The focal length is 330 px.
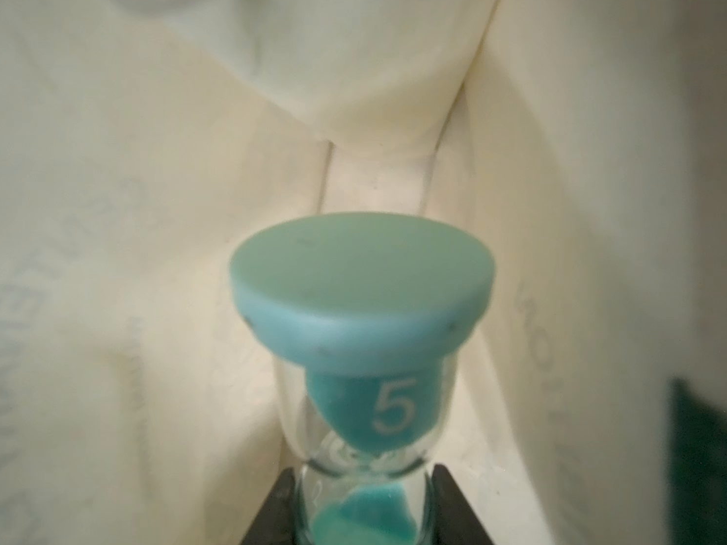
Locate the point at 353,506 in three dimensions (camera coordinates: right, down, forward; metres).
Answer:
(-0.002, 0.046, 0.067)

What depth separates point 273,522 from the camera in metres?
0.063

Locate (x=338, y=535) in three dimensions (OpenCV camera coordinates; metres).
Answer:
(-0.005, 0.050, 0.065)

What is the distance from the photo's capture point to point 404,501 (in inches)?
2.68

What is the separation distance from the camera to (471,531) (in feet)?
0.204

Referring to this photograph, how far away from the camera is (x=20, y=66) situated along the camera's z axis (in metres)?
0.063

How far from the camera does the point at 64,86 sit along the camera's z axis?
0.230ft

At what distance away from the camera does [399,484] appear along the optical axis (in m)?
0.069

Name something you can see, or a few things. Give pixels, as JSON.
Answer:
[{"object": "teal hourglass", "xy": [361, 291]}]

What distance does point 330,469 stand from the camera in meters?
0.070

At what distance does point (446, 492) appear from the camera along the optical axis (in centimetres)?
7.0
